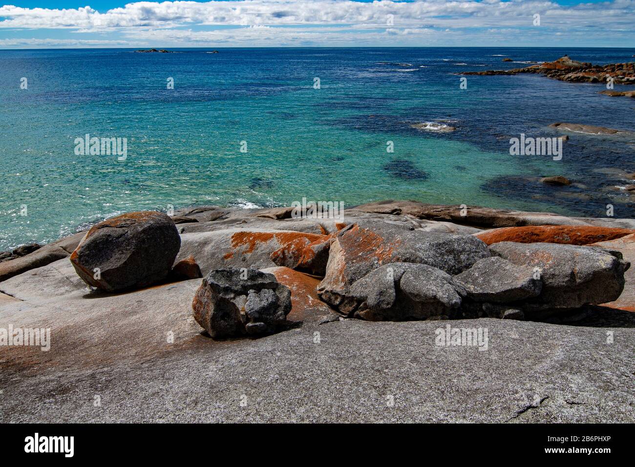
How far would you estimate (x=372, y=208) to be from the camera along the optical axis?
21.9 m

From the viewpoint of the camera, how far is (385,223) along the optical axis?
10688 millimetres

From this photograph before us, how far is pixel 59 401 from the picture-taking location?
588cm

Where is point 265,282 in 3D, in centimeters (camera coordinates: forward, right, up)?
(865, -102, -96)

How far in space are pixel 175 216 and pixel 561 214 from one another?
64.5 ft

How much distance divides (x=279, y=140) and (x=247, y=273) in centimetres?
3039

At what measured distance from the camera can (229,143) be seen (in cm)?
3709

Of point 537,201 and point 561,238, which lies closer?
point 561,238

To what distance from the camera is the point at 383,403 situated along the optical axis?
558cm

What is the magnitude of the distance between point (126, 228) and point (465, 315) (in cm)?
858

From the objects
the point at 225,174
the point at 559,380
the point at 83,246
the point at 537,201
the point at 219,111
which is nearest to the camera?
the point at 559,380

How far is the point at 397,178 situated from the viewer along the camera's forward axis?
28438 millimetres

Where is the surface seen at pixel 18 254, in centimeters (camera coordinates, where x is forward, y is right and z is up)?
(1848, -1265, -90)

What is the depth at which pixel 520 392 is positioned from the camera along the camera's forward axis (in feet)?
18.4

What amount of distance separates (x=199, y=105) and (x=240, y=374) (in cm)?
5576

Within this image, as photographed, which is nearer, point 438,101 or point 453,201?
point 453,201

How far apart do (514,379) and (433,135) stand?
3585cm

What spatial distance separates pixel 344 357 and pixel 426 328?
5.77 feet

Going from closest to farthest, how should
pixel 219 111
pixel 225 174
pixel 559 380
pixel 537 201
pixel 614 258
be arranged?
pixel 559 380 → pixel 614 258 → pixel 537 201 → pixel 225 174 → pixel 219 111

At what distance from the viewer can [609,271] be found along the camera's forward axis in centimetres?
760

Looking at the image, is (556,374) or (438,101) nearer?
(556,374)

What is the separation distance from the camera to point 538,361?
6.23m

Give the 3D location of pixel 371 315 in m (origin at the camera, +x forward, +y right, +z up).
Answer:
(8.38, 1.04, -1.57)
